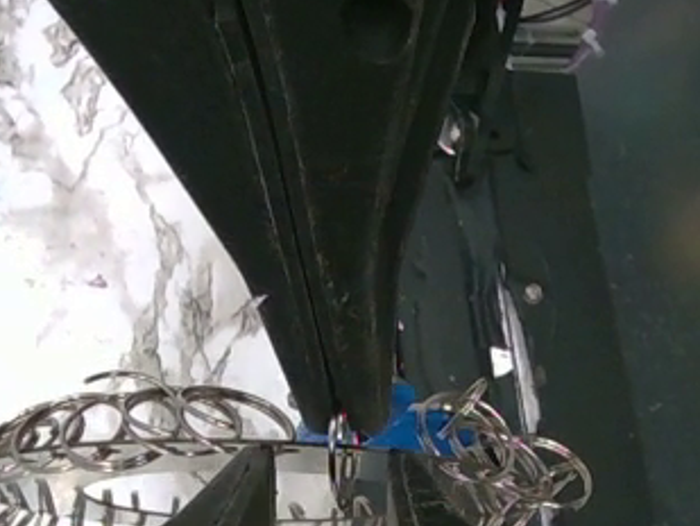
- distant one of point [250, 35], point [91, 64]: point [91, 64]
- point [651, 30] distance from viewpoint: 22.1 inches
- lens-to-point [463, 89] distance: 19.8 inches
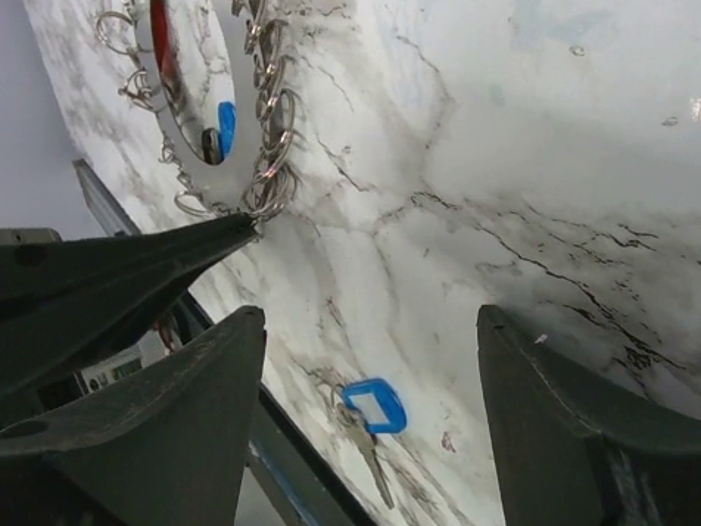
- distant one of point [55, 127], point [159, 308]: point [55, 127]
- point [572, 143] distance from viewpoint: 4.2 inches
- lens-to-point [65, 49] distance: 21.1 inches
